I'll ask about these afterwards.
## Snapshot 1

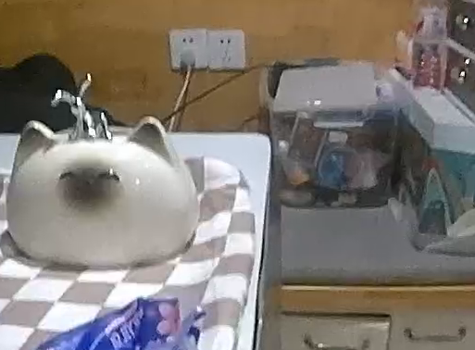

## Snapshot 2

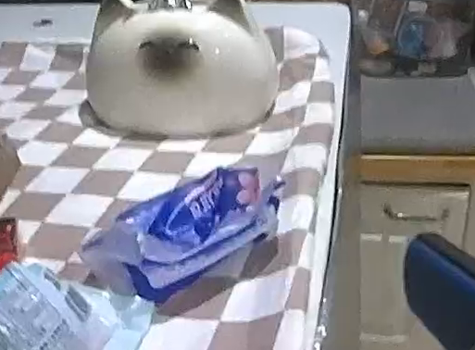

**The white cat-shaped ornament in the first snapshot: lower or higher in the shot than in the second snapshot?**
lower

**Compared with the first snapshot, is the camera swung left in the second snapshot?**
yes

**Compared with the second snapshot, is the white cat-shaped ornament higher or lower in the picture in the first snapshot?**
lower

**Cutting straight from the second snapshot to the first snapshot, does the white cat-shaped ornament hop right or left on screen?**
left

